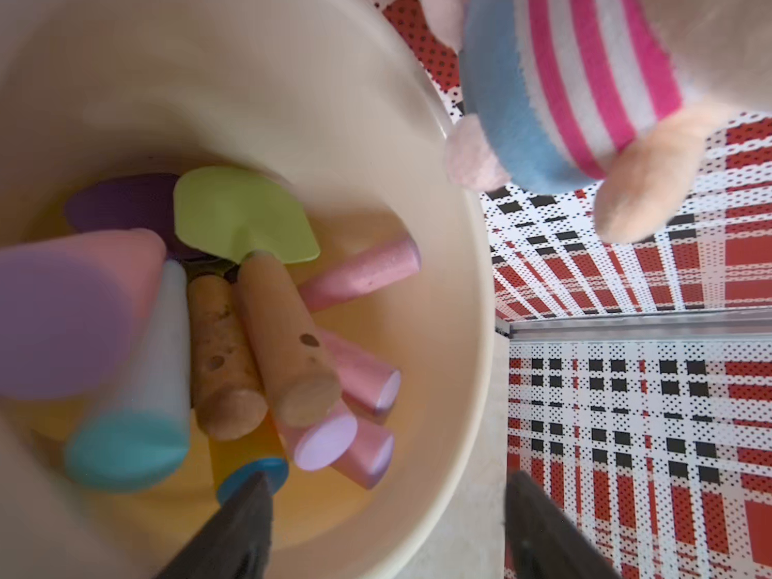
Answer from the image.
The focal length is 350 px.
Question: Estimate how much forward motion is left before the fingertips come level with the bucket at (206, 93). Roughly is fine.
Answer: 0.10 m

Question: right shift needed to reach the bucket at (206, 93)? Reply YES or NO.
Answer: NO

